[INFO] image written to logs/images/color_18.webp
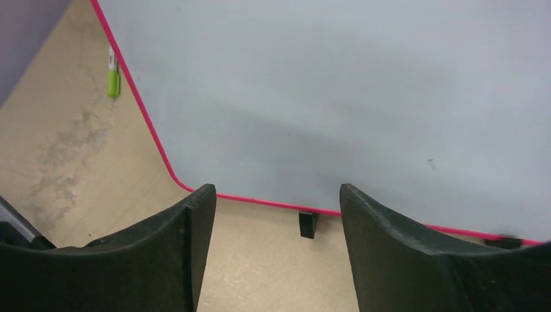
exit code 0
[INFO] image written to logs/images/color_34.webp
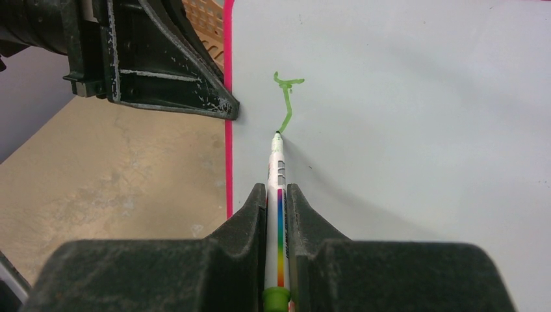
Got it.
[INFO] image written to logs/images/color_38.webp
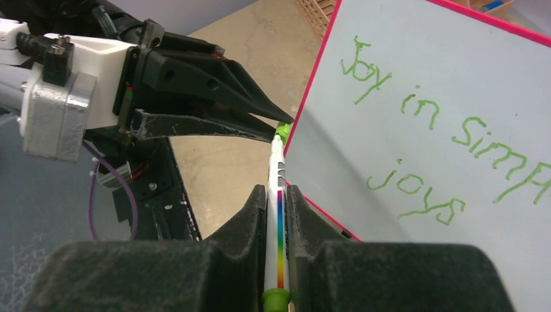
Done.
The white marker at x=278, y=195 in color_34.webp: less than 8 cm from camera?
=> no
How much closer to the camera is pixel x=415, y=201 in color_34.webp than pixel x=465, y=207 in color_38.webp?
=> 8.9 cm
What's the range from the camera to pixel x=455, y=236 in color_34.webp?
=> 20.8 cm
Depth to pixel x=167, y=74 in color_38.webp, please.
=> 18.5 cm
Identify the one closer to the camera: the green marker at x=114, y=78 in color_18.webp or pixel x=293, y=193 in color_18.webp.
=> pixel x=293, y=193 in color_18.webp
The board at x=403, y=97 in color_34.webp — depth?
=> 17.4 cm
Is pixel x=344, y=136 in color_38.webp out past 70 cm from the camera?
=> no
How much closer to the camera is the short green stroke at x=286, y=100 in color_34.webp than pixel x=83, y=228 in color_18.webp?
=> 17.0 cm
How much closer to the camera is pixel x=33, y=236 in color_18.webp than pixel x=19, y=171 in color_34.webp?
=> 6.6 cm
